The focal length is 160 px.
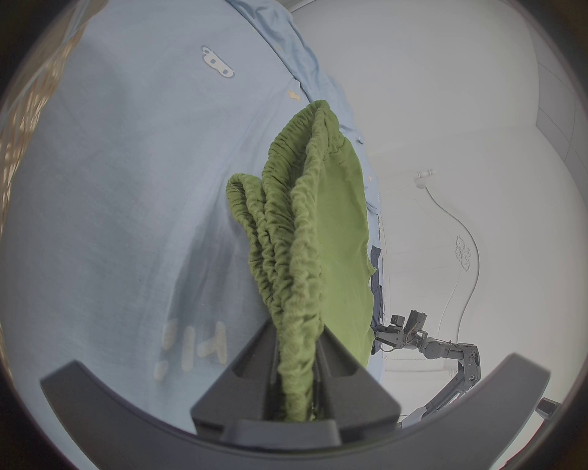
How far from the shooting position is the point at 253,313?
0.365 ft

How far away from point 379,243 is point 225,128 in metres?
1.071

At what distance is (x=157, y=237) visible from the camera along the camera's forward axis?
67 millimetres

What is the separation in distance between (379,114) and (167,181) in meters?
1.759

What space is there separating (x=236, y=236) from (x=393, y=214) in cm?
126.9

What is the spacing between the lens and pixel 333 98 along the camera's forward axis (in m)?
0.383

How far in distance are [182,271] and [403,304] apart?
111.1 centimetres

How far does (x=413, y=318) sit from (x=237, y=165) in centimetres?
54.3

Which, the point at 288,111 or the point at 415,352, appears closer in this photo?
the point at 288,111

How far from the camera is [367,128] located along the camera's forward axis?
1.301 metres

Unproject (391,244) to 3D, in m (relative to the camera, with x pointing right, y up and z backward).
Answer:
(0.686, -0.063, -1.009)

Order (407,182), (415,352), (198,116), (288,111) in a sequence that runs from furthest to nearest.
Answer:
(407,182) → (415,352) → (288,111) → (198,116)

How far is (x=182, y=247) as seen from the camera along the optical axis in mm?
78

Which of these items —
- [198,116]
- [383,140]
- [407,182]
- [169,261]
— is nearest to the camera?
[169,261]

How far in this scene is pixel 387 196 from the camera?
1.173 meters

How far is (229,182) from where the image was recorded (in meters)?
0.108

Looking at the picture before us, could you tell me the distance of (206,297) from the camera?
0.278 feet

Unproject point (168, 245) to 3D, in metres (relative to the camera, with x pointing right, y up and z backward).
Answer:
(-0.067, -0.006, -0.072)

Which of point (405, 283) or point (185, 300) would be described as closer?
point (185, 300)

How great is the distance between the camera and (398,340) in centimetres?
35.0

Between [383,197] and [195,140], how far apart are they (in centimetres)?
138.3

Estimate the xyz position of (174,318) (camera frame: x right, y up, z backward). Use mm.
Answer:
(-63, -44, -66)

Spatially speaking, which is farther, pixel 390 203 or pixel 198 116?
pixel 390 203
